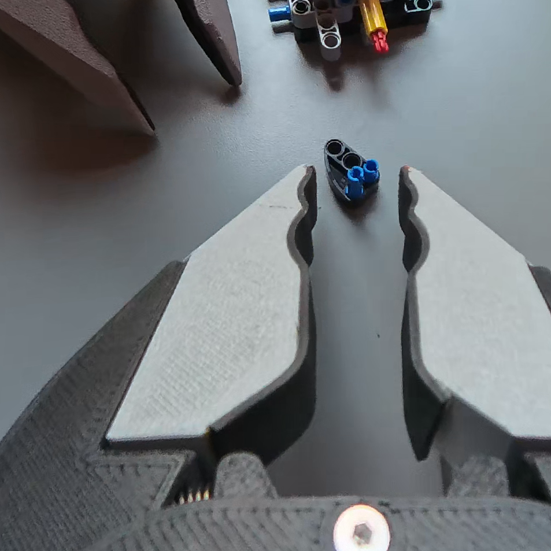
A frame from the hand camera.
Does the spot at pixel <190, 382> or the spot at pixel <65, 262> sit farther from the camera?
spot at pixel <65, 262>
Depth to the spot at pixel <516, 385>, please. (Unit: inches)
2.7
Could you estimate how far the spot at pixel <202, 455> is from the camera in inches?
2.7
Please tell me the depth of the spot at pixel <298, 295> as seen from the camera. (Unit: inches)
3.5
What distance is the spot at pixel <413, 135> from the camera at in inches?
6.4
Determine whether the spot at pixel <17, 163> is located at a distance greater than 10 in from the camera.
no
